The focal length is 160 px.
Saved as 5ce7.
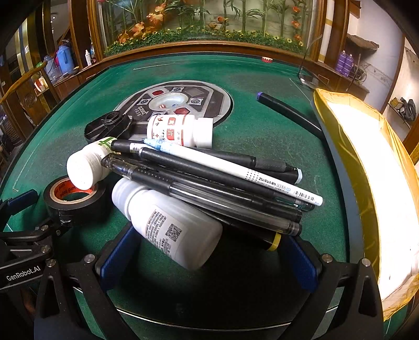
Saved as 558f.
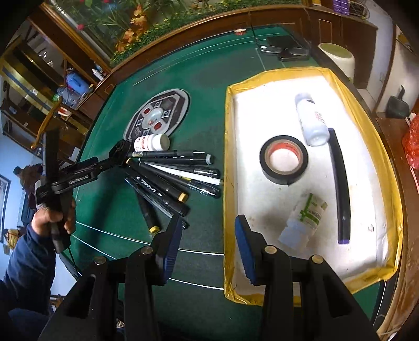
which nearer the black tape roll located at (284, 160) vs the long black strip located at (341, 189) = The long black strip.
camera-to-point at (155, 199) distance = 23.1 centimetres.
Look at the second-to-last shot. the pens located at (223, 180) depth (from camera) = 10.4 centimetres.
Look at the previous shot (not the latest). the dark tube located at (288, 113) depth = 20.3 centimetres.
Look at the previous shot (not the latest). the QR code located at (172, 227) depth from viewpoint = 8.1 centimetres.
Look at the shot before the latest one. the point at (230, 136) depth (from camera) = 17.8 centimetres.
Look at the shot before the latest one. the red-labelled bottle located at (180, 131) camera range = 13.9 centimetres.
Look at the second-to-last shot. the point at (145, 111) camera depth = 21.5 centimetres.
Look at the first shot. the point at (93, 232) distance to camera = 10.9 centimetres.
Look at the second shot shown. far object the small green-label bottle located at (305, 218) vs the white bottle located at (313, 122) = The white bottle.
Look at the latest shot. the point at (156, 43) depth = 91.9 centimetres.
